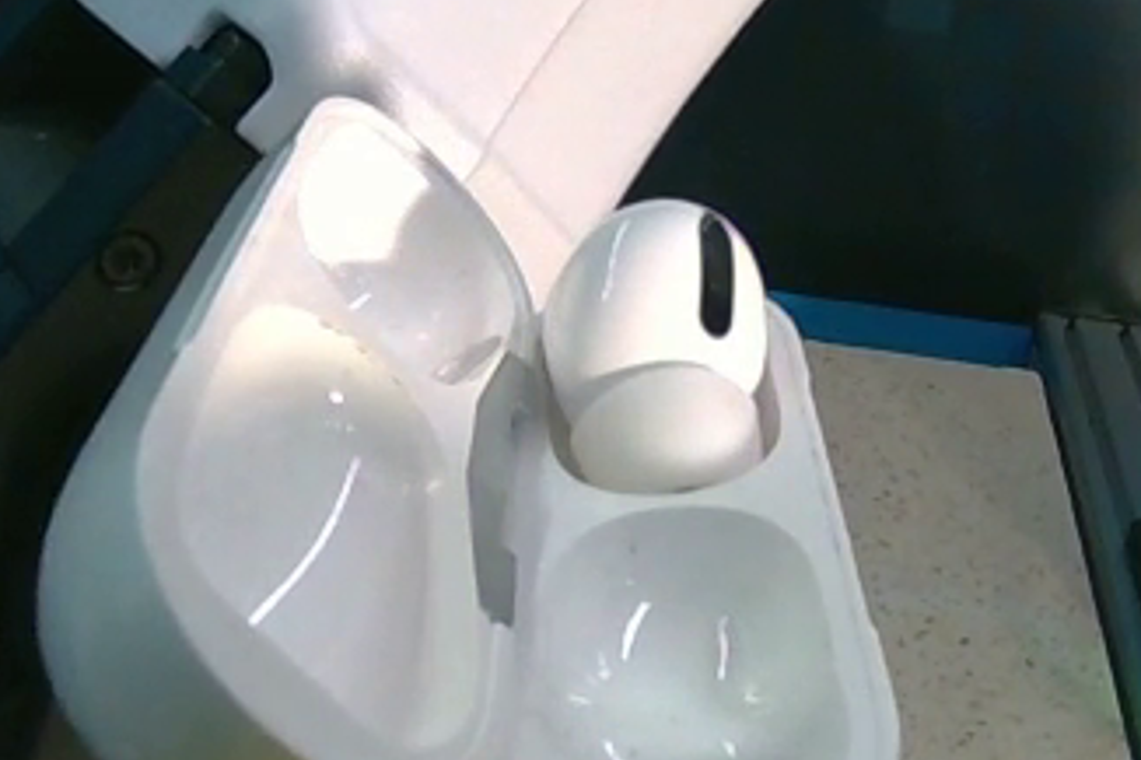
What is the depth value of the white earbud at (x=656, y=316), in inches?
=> About 3 inches.
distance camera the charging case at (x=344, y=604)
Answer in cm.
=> About 6 centimetres.
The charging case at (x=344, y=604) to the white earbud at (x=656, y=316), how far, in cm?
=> About 3 centimetres.
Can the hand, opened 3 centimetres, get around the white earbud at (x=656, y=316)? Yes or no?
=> Yes.
